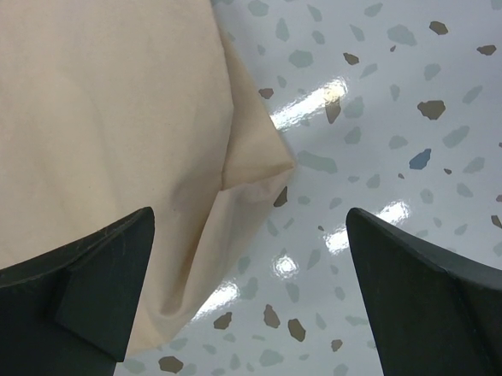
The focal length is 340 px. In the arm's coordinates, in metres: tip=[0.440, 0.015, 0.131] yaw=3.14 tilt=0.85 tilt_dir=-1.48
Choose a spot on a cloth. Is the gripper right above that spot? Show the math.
Cloth: at (256, 162)
Spot straight below the gripper: (266, 196)
Error right in the image ≈ -0.009 m
Error up in the image ≈ 0.025 m
Image right, in the arm's axes = (cos(yaw), sin(yaw)) = (cos(3.14), sin(3.14)) = (-1.000, 0.002)
Image up, in the arm's axes = (-sin(yaw), cos(yaw)) = (-0.002, -1.000)
Move = error right × image right + error up × image up = -0.009 × (-1.000, 0.002) + 0.025 × (-0.002, -1.000) = (0.009, -0.025) m
Goal = tip + move = (0.440, 0.015) + (0.009, -0.025) = (0.449, -0.010) m
Distance to move = √(0.009² + (-0.025)²) = 0.027 m
Lined up (within 0.02 m)? 0.027 ≥ 0.02, so no
